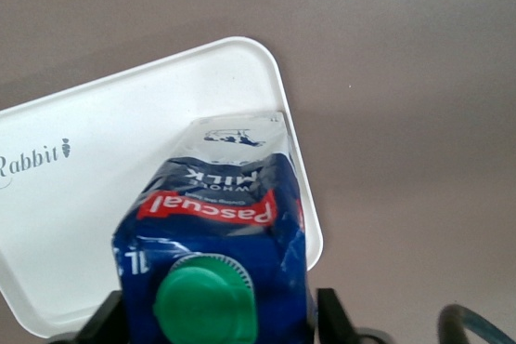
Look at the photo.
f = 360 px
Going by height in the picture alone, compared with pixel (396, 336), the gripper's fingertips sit higher.
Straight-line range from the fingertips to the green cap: 0.047 m.
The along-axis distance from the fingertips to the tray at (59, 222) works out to 0.164 m.
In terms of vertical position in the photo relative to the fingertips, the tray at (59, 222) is further up.
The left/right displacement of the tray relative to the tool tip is 0.159 m to the left.
